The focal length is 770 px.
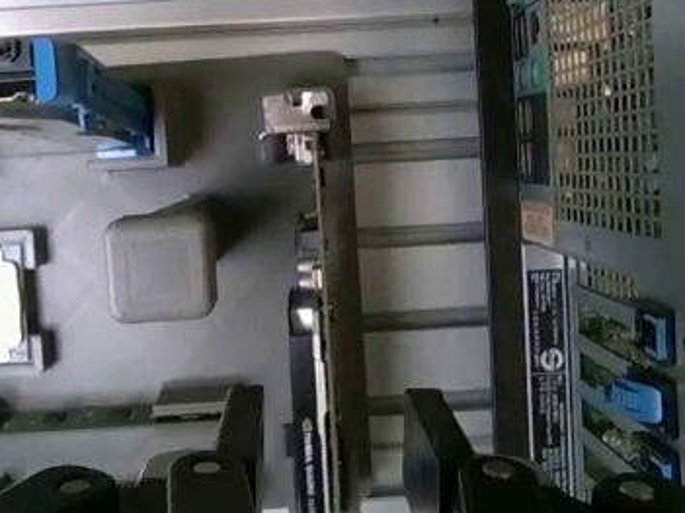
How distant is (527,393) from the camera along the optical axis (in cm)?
35.7

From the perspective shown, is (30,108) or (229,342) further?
(229,342)

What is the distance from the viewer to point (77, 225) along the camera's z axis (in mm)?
340

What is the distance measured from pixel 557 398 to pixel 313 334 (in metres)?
0.137

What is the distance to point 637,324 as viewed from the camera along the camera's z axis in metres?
0.240

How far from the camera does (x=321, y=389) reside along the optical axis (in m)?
0.281

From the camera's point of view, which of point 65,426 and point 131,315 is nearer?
point 131,315

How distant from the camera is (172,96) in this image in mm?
319

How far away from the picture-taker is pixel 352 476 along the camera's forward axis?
1.076 ft

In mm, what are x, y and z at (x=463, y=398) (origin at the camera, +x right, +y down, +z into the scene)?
(55, 65, 370)

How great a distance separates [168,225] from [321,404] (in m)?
0.104

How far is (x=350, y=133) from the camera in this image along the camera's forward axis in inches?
13.99

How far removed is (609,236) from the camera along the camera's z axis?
0.257 meters

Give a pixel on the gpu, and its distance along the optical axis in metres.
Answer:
(319, 274), 0.276 metres

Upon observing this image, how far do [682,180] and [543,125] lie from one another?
0.362ft

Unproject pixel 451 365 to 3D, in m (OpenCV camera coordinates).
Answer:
(0.050, 0.050, 0.368)

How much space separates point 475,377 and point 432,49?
15.3 cm

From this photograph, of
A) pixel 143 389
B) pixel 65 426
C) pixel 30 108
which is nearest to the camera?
pixel 30 108
